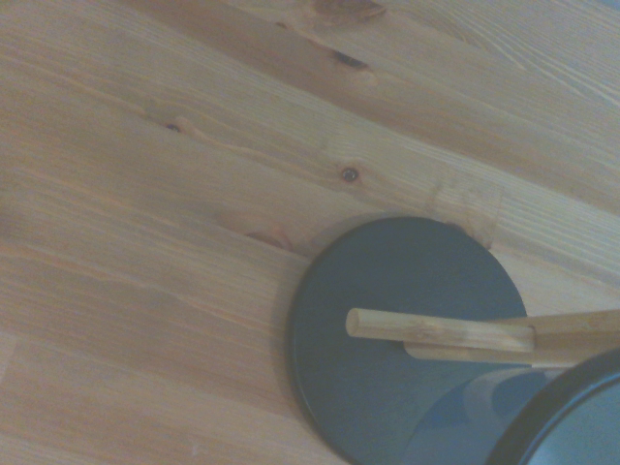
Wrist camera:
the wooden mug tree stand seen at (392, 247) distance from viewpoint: 36 cm
